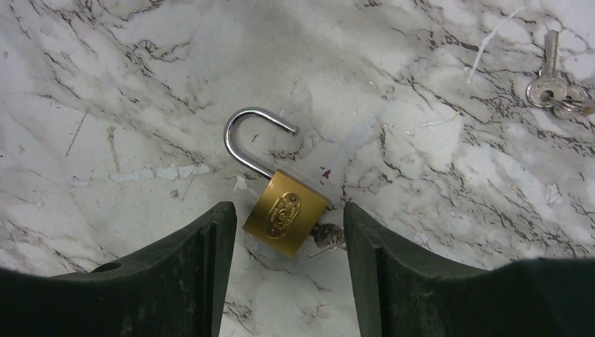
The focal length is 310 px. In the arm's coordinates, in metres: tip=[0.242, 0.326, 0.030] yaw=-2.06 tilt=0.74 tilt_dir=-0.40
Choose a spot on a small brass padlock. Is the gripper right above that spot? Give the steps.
Small brass padlock: pixel (290, 207)
Where the gripper would land: (289, 206)
Error right in the picture ≈ 0.000 m
Error up in the picture ≈ -0.001 m
Picture right, in the arm's axes = (cos(yaw), sin(yaw)) = (cos(-2.06), sin(-2.06)) = (-0.470, -0.883)
Picture up, in the arm's axes = (-sin(yaw), cos(yaw)) = (0.883, -0.470)
Move = error right × picture right + error up × picture up = 0.000 × (-0.470, -0.883) + (-0.001) × (0.883, -0.470) = (-0.001, 0.000) m
Goal = tip + move = (0.242, 0.326) + (-0.001, 0.000) = (0.241, 0.326) m
Length of the move = √((-0.001)² + 0.000²) = 0.001 m
Lined up (within 0.02 m)? 0.001 < 0.02, so yes
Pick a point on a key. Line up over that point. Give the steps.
Key: pixel (546, 89)
Where the gripper would land: (289, 206)
Error right in the picture ≈ 0.123 m
Error up in the picture ≈ 0.056 m
Picture right, in the arm's axes = (cos(yaw), sin(yaw)) = (cos(-2.06), sin(-2.06)) = (-0.470, -0.883)
Picture up, in the arm's axes = (-sin(yaw), cos(yaw)) = (0.883, -0.470)
Move = error right × picture right + error up × picture up = 0.123 × (-0.470, -0.883) + 0.056 × (0.883, -0.470) = (-0.008, -0.135) m
Goal = tip + move = (0.242, 0.326) + (-0.008, -0.135) = (0.234, 0.191) m
Length of the move = √((-0.008)² + (-0.135)²) = 0.135 m
Lined up already (within 0.02 m)? 0.135 ≥ 0.02, so no
